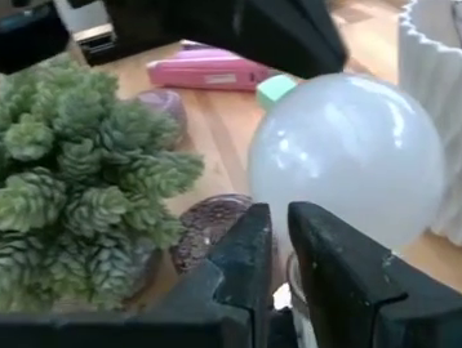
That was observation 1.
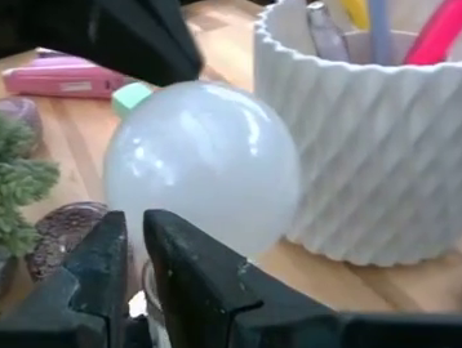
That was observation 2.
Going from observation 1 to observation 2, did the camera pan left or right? Right
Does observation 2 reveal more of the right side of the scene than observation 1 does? Yes
